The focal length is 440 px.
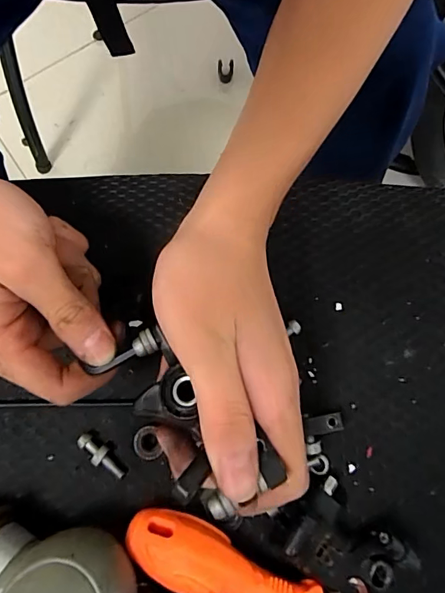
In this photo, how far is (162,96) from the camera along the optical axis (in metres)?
0.862

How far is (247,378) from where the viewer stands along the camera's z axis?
0.189m

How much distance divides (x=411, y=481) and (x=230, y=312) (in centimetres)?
16.5

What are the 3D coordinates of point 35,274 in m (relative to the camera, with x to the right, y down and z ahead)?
(-0.082, -0.011, 0.194)

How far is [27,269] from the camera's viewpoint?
192mm

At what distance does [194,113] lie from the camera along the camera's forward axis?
860 millimetres

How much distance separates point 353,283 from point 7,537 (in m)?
0.242

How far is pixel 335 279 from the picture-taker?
0.296 m

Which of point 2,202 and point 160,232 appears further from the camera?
point 160,232

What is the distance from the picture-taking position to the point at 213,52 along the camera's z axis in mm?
848

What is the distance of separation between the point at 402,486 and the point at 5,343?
0.226m

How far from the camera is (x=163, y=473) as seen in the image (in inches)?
11.05

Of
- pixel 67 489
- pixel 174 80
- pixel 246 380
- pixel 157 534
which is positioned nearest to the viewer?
pixel 246 380

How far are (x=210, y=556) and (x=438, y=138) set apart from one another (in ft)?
2.229

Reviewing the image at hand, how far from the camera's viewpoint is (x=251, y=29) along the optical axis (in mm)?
364

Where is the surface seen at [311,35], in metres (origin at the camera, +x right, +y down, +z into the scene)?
(0.046, -0.136, 0.213)

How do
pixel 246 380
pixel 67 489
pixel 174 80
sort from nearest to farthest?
pixel 246 380 < pixel 67 489 < pixel 174 80

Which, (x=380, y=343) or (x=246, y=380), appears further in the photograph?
(x=380, y=343)

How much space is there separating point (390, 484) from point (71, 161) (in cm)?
76.2

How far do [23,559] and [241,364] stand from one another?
0.152 metres

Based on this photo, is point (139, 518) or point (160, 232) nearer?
point (139, 518)

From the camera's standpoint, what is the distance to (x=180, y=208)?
1.007 ft

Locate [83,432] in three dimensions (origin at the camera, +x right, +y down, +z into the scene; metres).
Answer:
(-0.085, 0.080, 0.284)
